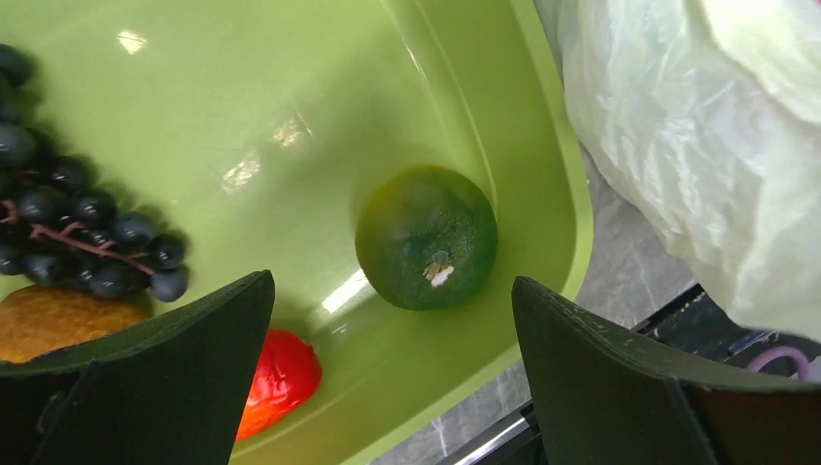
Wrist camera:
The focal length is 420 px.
If columns are counted from the image's left edge, is the brown fuzzy fruit at (52, 319)'s column number minus the red fruit at (288, 370)'s positive or negative? Answer: negative
Suppose the brown fuzzy fruit at (52, 319) gets towed away from the red fruit at (288, 370). Which side of the brown fuzzy fruit at (52, 319) is at the front, left or right? Answer: left
Turning the picture 90 degrees anticlockwise into portrait, which half would hold the bag at (691, 73), the top or bottom? Answer: top
